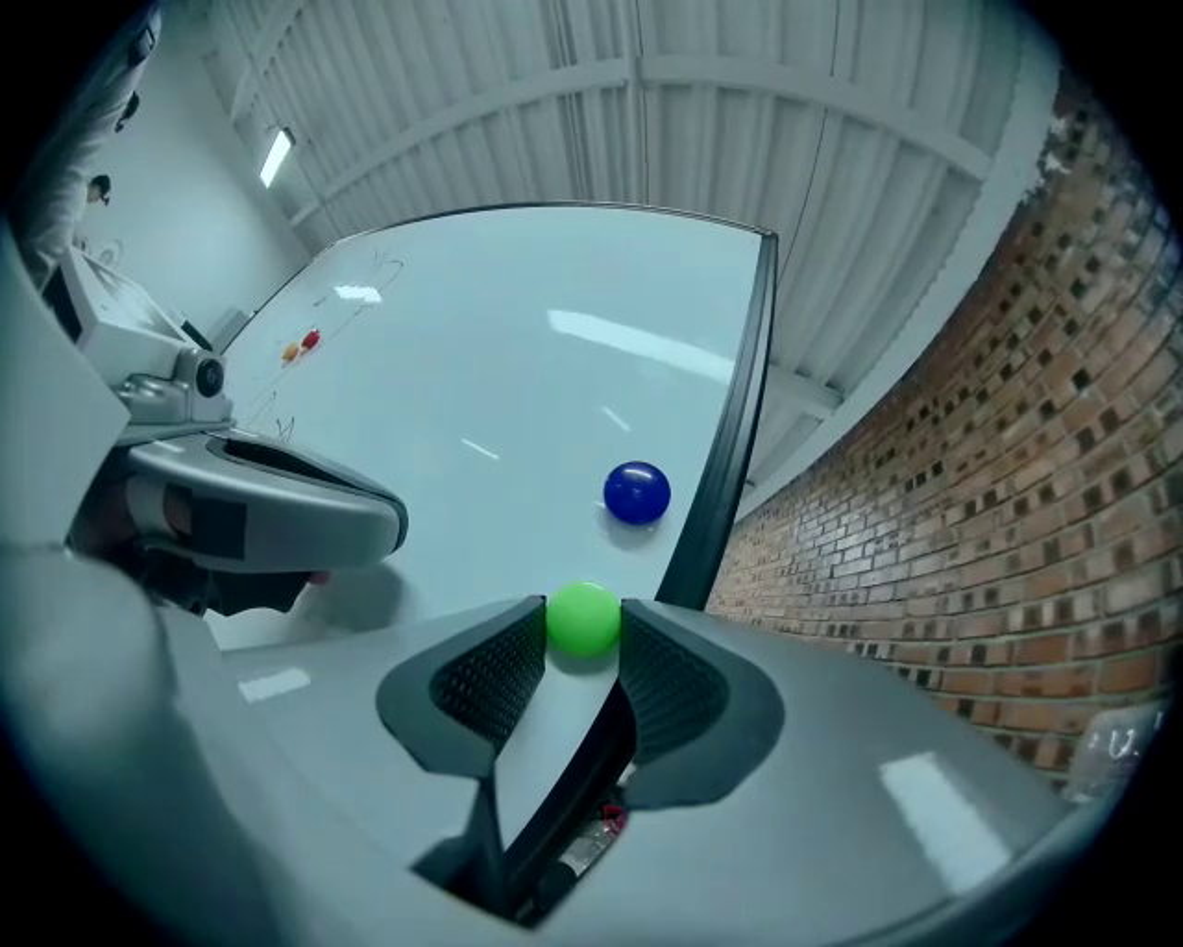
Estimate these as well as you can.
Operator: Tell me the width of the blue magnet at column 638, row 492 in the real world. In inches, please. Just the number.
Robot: 1.1
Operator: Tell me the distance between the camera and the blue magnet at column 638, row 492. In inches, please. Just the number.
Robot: 4.6
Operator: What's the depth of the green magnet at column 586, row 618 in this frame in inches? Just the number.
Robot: 4.3
